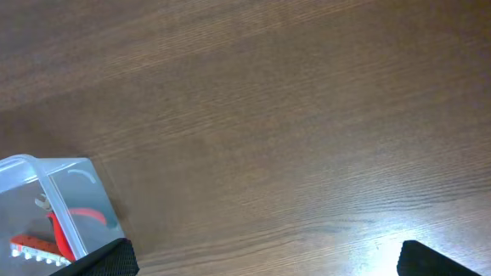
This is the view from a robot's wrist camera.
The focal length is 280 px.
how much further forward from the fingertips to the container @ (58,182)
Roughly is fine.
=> The container @ (58,182) is 0.17 meters ahead.
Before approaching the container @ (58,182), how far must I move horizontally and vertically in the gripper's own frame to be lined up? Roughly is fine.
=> Go 0.21 meters to the left and 0.07 meters down.
